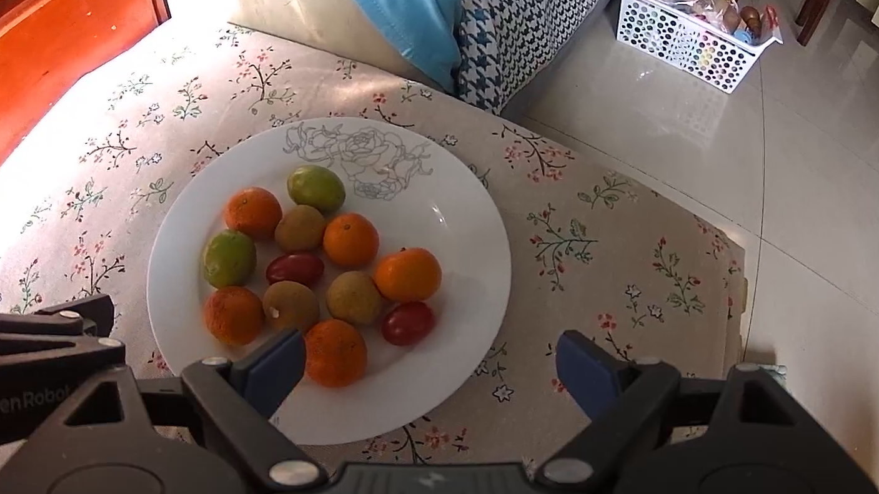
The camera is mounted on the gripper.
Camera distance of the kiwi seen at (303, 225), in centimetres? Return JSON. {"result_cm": 24}
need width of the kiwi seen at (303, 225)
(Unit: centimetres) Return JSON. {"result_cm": 3}
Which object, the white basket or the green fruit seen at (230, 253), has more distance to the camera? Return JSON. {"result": "white basket"}
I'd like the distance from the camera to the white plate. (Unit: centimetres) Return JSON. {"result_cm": 28}
